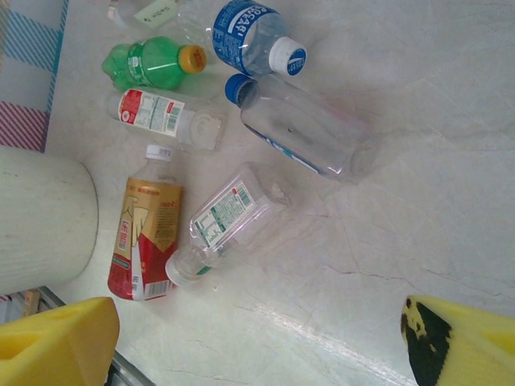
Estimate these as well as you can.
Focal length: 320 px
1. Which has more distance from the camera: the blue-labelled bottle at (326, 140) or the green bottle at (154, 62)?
green bottle
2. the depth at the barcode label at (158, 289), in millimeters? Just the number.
374
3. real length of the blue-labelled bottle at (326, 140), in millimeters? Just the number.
157
